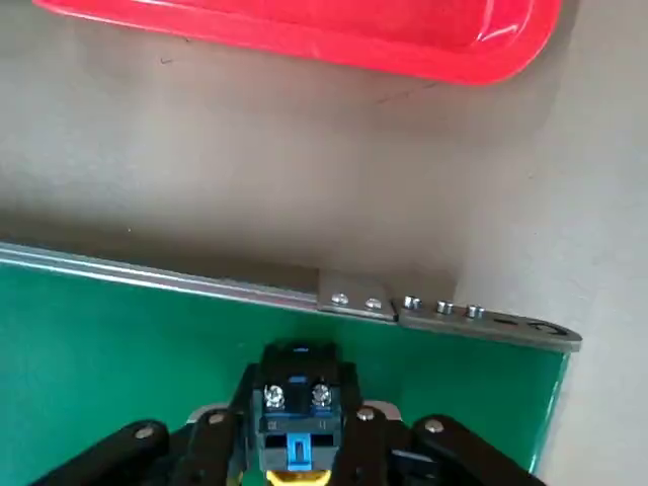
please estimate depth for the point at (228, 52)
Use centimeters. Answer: That's 21.1 cm.
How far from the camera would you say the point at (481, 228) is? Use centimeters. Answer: That's 22.5 cm.
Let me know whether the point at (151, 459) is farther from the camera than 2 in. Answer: yes
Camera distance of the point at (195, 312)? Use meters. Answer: I'd say 0.164 m.
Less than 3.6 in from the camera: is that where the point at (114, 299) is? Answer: no
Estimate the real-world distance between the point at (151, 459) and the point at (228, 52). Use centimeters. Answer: It's about 19.5 cm.
